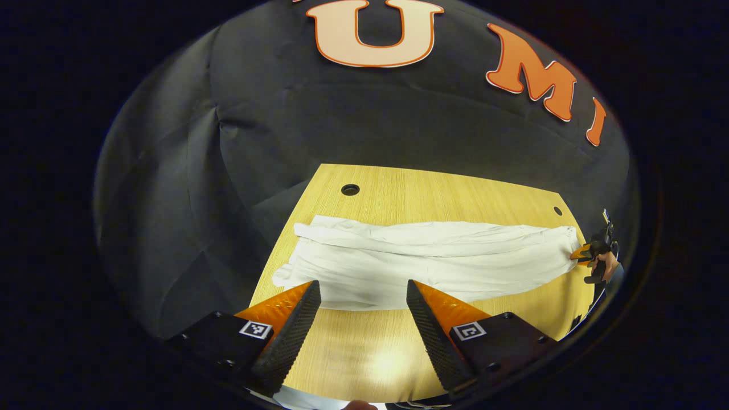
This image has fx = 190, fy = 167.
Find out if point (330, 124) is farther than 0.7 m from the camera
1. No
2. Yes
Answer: 1. No
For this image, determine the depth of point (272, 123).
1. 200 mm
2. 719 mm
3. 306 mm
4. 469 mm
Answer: 4. 469 mm
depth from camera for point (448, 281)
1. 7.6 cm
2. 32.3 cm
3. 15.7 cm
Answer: 2. 32.3 cm
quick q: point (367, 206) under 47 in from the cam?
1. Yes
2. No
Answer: 1. Yes
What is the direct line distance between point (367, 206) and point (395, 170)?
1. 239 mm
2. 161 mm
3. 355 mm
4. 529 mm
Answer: 1. 239 mm
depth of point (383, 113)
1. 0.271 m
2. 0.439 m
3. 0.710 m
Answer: 2. 0.439 m
